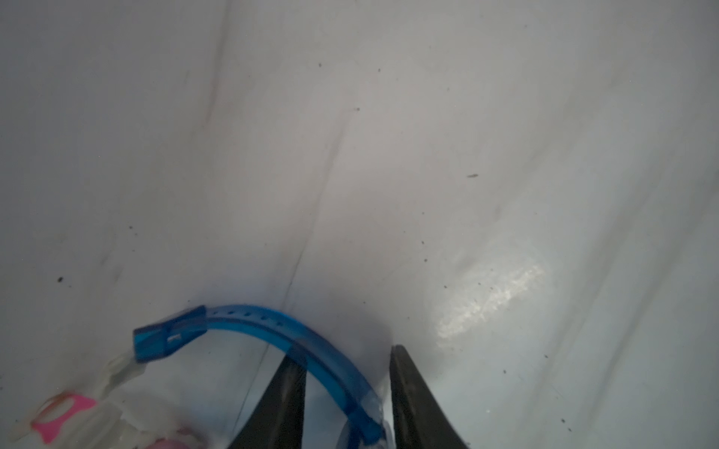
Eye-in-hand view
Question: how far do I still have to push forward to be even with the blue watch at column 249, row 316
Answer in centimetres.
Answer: 0.6

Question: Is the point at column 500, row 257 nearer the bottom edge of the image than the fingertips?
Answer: no

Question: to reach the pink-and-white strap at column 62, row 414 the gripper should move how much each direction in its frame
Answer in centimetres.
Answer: 11.7 left, 2.2 down, 0.6 back

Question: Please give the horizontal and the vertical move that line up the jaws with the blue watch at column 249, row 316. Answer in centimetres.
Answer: 4.0 left, 1.6 up

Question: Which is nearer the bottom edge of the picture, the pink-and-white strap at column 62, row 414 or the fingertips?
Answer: the pink-and-white strap at column 62, row 414

